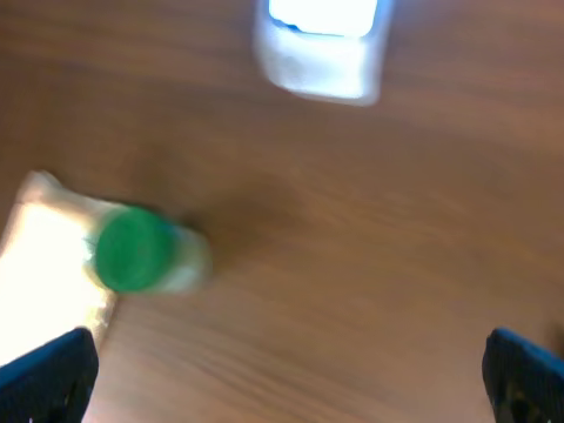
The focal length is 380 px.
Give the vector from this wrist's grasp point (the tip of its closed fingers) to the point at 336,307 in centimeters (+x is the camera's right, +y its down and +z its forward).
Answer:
(4.6, 4.7, 22.8)

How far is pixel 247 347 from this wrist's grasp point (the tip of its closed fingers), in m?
0.26

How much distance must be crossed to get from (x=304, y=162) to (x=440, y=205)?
124mm

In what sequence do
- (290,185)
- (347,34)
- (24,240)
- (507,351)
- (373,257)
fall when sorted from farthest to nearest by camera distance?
(24,240)
(290,185)
(373,257)
(347,34)
(507,351)

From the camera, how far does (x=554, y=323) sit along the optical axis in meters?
0.28

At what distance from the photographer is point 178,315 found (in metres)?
0.36

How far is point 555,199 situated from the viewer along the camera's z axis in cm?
29.9

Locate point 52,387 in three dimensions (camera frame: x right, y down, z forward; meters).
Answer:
(-0.048, 0.037, 0.079)

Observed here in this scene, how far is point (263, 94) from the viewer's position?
1.249 feet

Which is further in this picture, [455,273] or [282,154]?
[282,154]

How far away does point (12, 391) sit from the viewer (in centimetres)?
6.8

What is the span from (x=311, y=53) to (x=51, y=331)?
0.36 m

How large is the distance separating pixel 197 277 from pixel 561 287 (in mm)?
297

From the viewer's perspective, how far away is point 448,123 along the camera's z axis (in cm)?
33.1

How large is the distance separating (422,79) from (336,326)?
0.763ft

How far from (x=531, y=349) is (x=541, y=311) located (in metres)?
0.26

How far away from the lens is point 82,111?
43.4 centimetres

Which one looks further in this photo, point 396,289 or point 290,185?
point 290,185

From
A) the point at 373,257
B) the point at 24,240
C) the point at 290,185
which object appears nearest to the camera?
the point at 373,257

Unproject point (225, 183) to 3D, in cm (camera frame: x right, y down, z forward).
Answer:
(-5.5, -2.7, 37.2)

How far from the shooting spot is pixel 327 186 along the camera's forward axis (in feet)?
1.14

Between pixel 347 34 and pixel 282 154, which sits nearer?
pixel 347 34

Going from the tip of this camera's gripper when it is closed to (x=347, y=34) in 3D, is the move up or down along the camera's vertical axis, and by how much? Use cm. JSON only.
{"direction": "up", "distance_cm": 17.4}

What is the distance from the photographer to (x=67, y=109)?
0.44m

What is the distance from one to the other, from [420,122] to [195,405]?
0.32m

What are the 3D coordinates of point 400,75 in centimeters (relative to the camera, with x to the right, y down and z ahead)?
(10.9, -12.5, 35.0)

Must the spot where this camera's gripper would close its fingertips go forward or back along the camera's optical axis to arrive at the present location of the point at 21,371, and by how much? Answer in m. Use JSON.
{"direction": "back", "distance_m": 0.024}
